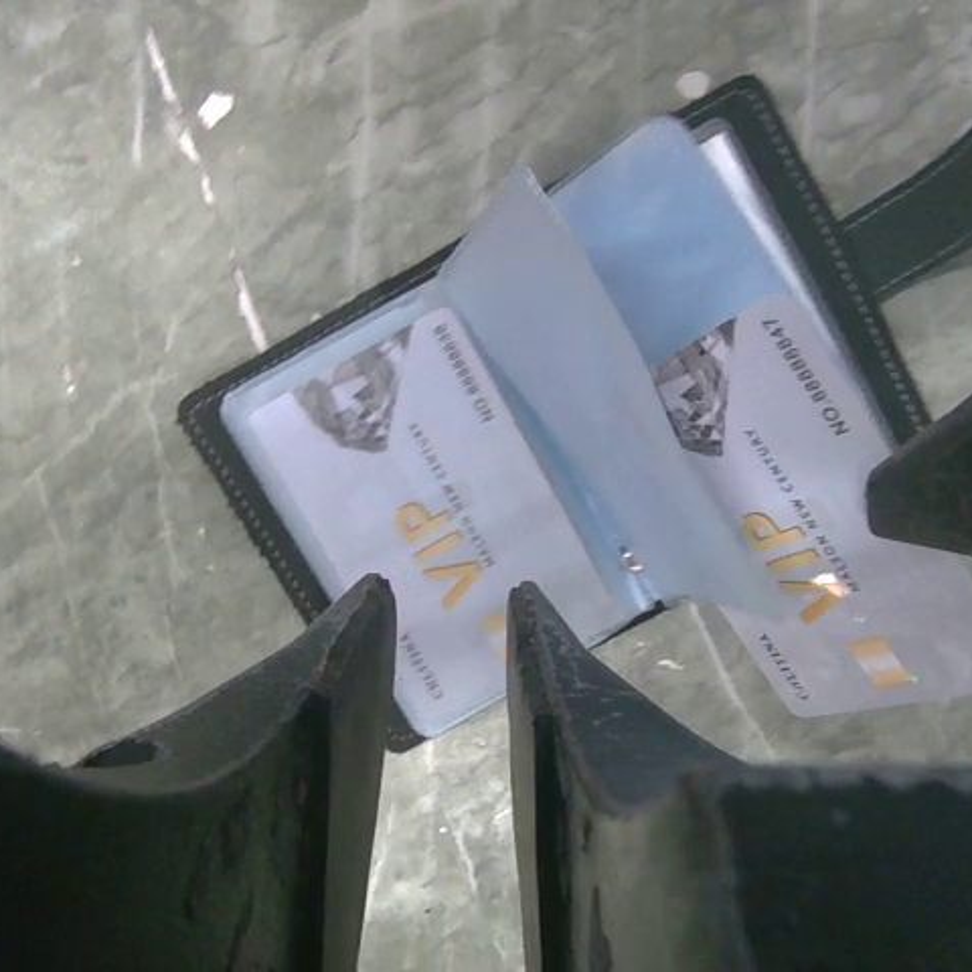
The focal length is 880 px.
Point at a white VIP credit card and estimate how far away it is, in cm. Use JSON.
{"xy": [408, 470], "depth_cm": 20.5}
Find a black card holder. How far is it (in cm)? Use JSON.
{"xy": [871, 252], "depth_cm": 20.7}
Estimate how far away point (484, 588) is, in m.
0.209
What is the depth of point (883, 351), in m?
0.208
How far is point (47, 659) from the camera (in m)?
0.227
